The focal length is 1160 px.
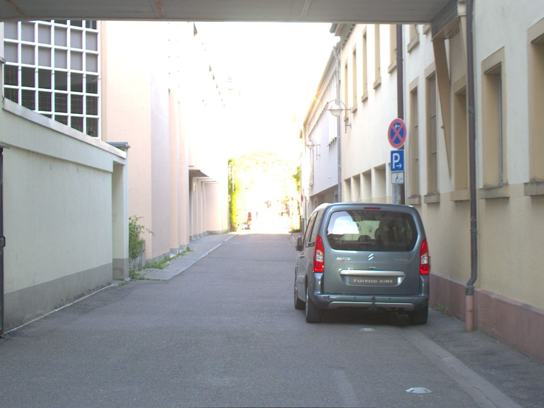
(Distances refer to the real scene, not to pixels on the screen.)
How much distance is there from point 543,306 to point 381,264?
14.8ft

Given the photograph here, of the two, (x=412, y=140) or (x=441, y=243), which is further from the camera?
(x=412, y=140)

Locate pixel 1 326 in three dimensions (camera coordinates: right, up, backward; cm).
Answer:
(-318, -144, -1375)

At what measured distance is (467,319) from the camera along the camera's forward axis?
17.1 metres

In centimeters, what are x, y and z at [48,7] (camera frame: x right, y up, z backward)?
(-313, 274, -1634)

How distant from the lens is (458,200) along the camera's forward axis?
18.2m

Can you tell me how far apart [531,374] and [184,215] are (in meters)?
31.4

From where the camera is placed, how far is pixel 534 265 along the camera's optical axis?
41.8 ft

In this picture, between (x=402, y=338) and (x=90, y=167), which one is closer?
(x=402, y=338)

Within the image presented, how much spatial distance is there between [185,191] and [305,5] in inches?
1061

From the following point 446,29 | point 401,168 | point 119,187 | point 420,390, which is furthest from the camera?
point 401,168

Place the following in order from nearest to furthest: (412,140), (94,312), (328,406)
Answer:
(328,406) < (94,312) < (412,140)

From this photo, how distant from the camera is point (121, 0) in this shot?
15.7 metres

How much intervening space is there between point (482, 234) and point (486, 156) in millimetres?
1032

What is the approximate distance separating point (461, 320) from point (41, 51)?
1724 cm

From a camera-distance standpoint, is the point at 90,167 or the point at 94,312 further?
the point at 90,167

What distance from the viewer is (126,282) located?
2692 cm

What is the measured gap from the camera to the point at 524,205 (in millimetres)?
13214

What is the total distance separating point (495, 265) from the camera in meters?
15.1

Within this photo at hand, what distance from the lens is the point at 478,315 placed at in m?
15.3

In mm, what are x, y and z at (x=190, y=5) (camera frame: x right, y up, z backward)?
(-1131, 2726, -16107)

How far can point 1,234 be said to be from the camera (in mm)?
14109

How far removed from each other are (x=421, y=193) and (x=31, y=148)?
9.45 metres
